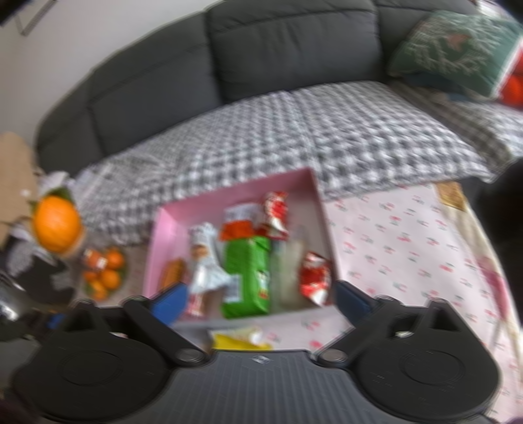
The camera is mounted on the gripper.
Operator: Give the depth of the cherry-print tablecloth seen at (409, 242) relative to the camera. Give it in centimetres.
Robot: 29.4 cm
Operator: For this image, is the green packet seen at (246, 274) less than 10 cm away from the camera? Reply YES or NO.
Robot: NO
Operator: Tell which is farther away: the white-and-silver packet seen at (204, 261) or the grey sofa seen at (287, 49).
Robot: the grey sofa
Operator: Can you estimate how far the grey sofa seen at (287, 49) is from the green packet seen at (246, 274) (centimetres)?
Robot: 69.9 cm
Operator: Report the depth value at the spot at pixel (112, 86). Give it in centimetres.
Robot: 75.0 cm
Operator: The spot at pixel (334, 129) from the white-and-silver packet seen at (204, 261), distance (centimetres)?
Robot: 34.0 cm
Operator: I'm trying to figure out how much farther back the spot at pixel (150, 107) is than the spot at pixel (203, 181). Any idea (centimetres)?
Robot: 34.1 cm
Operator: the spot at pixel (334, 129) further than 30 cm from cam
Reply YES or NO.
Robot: YES
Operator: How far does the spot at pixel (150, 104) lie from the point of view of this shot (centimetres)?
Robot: 76.2 cm
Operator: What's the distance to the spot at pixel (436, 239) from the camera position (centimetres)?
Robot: 27.9 cm
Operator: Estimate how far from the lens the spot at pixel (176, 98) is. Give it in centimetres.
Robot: 75.0 cm
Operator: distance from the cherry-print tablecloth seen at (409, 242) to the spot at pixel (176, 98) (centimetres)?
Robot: 83.0 cm
